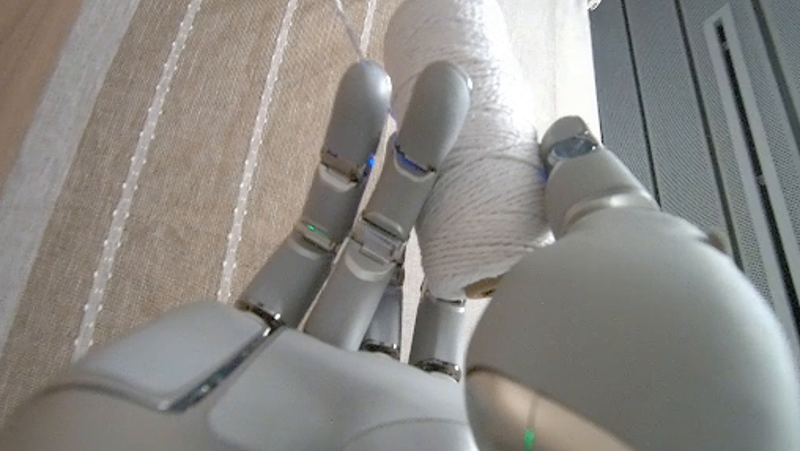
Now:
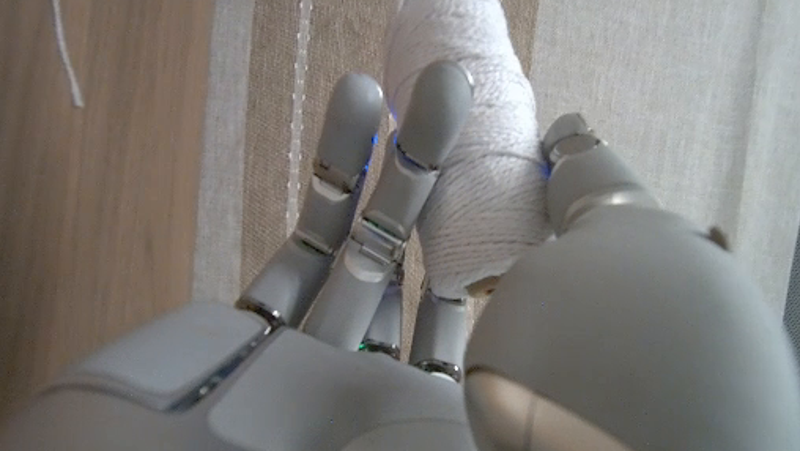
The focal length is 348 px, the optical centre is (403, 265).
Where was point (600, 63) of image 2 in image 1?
hidden
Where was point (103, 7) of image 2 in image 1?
out of view
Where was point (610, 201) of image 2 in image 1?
moved
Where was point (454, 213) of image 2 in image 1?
moved
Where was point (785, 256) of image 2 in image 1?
hidden
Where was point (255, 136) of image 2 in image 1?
[15, 361]
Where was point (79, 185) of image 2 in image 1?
out of view
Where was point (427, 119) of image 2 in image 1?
moved
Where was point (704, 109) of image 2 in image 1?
hidden
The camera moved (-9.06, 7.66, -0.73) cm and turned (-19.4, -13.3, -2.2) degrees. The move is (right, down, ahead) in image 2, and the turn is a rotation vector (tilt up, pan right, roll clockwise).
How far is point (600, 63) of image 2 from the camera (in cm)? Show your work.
Match in image 1: hidden, so can't triangulate
Estimated depth ≈ 42.6 cm
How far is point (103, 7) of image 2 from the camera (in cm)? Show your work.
Match in image 1: out of view, so can't triangulate
Estimated depth ≈ 21.4 cm
